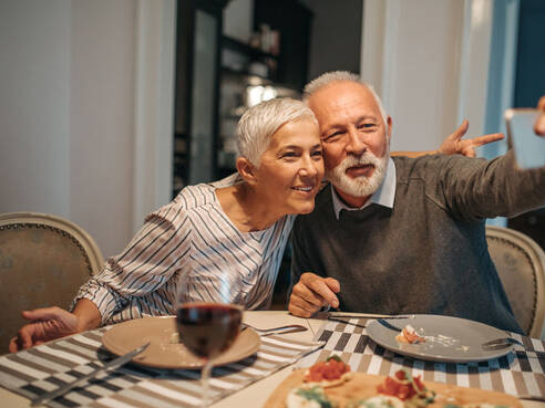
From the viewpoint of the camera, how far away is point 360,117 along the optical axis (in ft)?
5.10

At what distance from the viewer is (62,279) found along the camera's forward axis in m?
1.70

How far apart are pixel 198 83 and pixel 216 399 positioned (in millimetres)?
3814

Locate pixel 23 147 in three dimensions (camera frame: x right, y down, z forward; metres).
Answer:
(-1.44, -0.33, 2.97)

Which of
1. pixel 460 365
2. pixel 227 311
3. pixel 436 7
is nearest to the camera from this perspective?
pixel 227 311

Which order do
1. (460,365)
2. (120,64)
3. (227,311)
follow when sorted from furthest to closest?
(120,64) > (460,365) > (227,311)

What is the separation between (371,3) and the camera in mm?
2631

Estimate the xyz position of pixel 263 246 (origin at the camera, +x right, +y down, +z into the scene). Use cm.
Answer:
(-3, 13, 148)

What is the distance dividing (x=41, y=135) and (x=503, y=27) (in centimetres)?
291

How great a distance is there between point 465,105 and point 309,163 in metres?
1.46

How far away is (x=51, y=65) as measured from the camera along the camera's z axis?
3.17 metres

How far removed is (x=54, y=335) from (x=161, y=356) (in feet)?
1.55

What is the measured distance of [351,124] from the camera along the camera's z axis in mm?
1549

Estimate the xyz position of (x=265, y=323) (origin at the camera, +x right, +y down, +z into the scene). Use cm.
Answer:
(-2, 29, 119)

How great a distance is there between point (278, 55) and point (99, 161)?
3912 mm

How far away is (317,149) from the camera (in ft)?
4.75

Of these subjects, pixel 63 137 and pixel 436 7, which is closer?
pixel 436 7

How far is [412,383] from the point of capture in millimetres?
765

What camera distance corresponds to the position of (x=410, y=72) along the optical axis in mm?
2595

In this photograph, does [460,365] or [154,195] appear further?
[154,195]

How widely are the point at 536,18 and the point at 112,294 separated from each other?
7.60m

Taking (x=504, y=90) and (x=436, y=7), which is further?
(x=504, y=90)

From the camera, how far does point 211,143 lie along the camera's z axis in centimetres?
466
